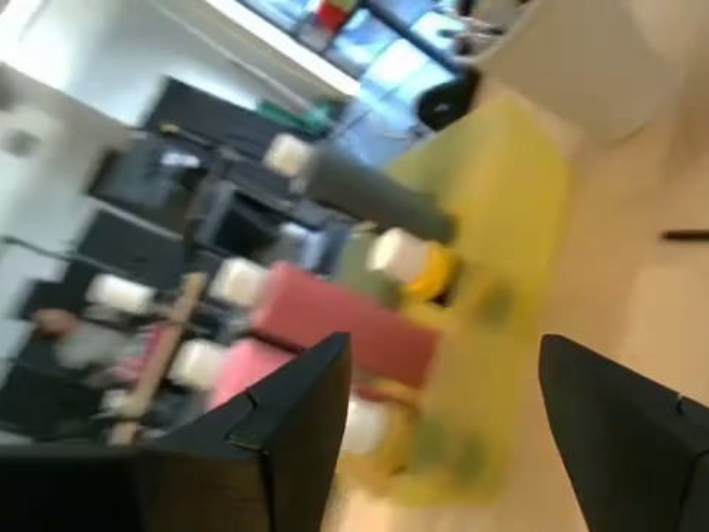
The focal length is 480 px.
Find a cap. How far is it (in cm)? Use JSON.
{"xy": [240, 280], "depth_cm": 30.4}
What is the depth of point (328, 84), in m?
3.865
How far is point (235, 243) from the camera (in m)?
3.082
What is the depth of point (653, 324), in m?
0.230
